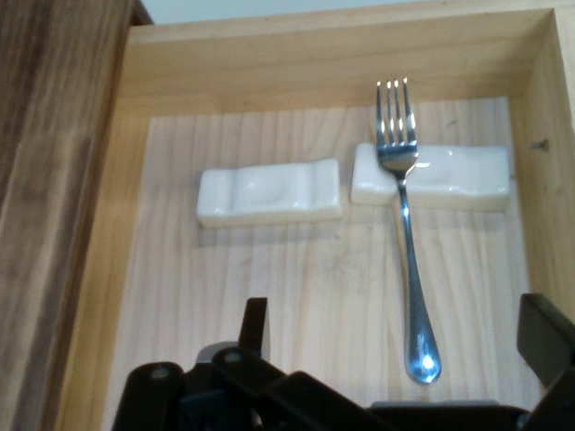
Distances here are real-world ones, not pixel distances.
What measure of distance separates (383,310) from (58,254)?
204 mm

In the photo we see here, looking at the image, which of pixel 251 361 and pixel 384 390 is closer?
pixel 251 361

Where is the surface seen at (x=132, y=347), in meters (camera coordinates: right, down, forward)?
(-0.109, 0.094, 0.399)

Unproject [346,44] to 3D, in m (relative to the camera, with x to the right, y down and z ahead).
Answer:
(0.039, -0.115, 0.377)

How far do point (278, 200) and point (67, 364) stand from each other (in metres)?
0.17

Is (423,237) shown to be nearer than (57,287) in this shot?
No

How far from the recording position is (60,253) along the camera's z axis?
312 millimetres

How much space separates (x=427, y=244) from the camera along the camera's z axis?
0.39m

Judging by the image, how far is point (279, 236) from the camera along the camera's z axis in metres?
0.41

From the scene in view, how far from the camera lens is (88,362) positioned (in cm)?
39.9

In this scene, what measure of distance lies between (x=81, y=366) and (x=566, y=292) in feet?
1.04

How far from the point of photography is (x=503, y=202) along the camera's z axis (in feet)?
1.24

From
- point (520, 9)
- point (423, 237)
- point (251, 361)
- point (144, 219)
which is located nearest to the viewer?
point (251, 361)

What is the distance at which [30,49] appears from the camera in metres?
0.38

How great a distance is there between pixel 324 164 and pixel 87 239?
0.17 m

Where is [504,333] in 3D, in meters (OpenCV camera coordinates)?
(0.137, 0.075, 0.356)

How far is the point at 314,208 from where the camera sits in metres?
0.39

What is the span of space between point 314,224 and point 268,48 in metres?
0.13

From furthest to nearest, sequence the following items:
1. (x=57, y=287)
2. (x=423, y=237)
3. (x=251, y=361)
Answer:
(x=423, y=237) → (x=57, y=287) → (x=251, y=361)

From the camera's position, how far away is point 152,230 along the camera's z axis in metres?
0.43

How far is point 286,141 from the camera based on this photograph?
1.438 feet

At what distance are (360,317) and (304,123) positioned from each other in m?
0.16

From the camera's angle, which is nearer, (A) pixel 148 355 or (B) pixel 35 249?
(B) pixel 35 249
